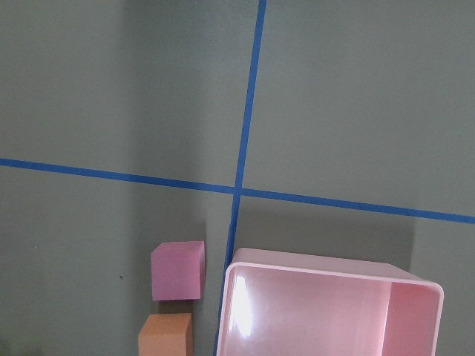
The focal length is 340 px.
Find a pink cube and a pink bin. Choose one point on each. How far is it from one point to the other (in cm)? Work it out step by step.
Pink cube: at (179, 272), depth ≈ 42.2 cm
Pink bin: at (292, 304), depth ≈ 48.7 cm
Offset in the image plane ≈ 16.3 cm
Depth offset = 48.7 - 42.2 = 6.5 cm
Distance = √(offset in the image plane² + depth offset²) = √(16.3² + 6.5²) = 17.5 cm
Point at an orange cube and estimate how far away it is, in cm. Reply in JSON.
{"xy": [165, 335], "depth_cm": 42.5}
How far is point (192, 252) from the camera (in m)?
0.424
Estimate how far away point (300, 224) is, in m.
0.483
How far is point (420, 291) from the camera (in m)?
0.419
